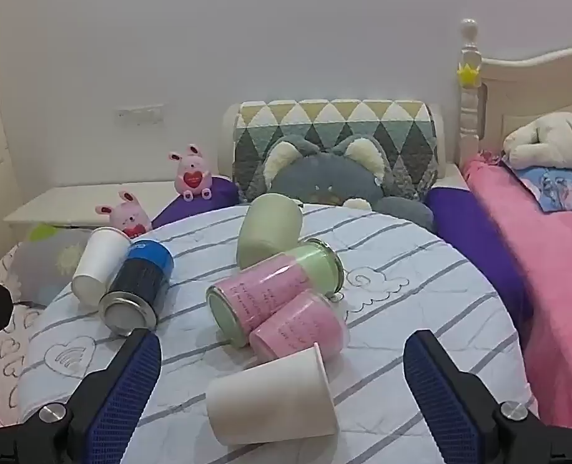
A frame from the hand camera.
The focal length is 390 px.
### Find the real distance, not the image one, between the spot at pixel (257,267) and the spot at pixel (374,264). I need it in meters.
~0.172m

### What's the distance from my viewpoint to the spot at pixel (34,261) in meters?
It's 1.157m away.

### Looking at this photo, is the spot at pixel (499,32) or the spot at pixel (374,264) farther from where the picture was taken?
The spot at pixel (499,32) is the farther one.

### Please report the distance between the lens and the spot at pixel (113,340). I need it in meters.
That's 0.375m.

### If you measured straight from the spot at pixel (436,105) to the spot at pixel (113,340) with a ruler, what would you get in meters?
Roughly 1.254m in a straight line.

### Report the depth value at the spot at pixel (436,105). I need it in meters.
1.234m from the camera.

